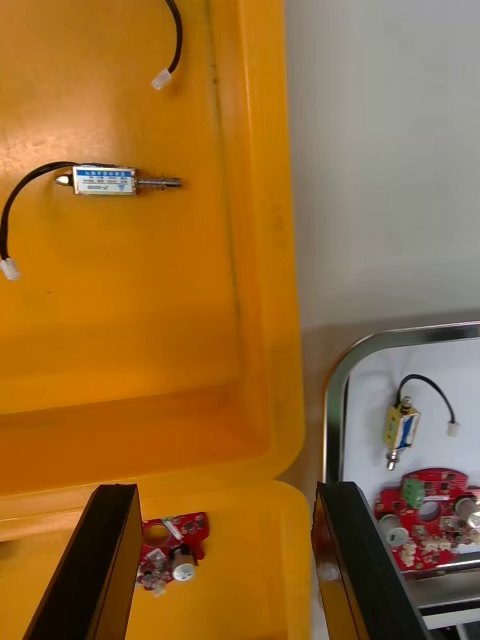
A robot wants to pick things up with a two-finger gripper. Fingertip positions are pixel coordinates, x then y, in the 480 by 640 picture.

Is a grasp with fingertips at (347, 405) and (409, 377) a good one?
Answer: No

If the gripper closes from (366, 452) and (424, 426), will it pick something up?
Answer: Yes

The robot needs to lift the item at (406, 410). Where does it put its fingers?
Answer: [[369, 426], [420, 423]]

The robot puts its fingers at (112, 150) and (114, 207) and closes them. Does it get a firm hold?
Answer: Yes

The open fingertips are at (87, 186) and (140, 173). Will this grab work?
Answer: No

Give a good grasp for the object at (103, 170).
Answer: [[108, 142], [110, 214]]

